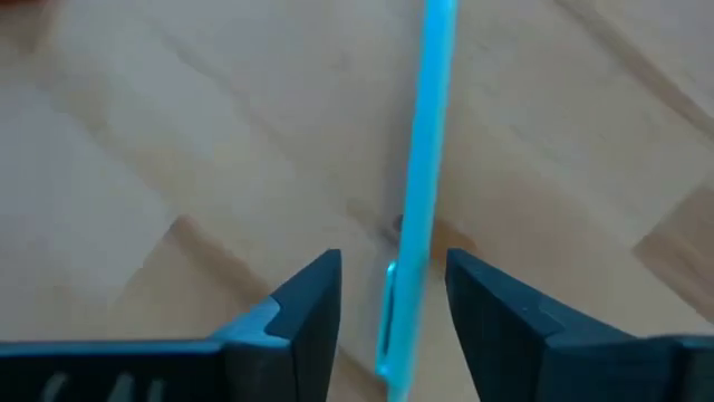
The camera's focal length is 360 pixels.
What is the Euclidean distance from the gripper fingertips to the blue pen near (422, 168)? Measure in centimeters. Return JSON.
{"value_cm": 2.9}
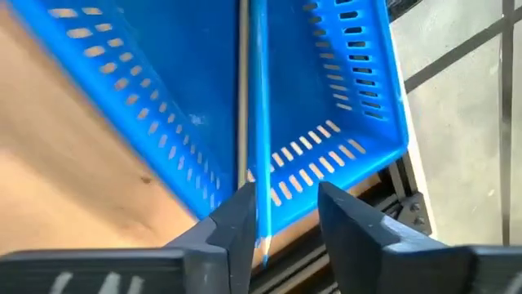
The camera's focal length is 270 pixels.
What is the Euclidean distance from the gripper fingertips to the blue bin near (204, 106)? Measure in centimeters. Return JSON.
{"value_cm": 8.1}
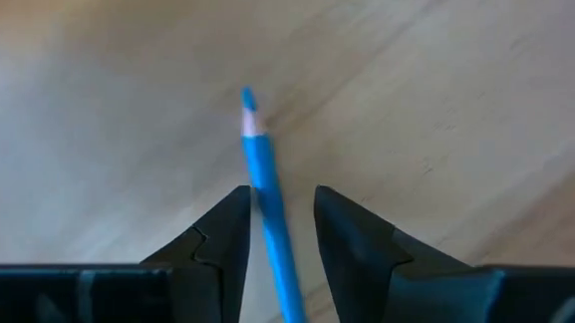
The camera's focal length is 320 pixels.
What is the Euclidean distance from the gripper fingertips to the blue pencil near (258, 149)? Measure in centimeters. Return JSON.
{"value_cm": 2.2}
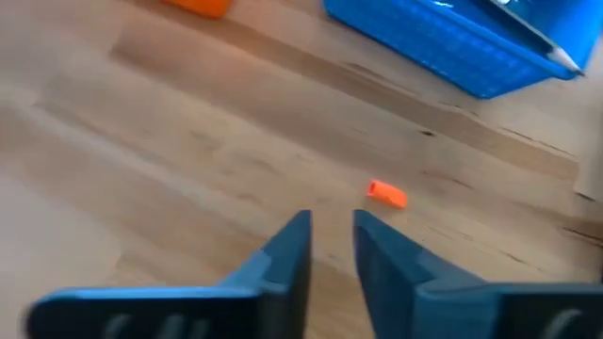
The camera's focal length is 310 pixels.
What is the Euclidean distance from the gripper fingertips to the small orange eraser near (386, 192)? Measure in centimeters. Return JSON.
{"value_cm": 7.8}
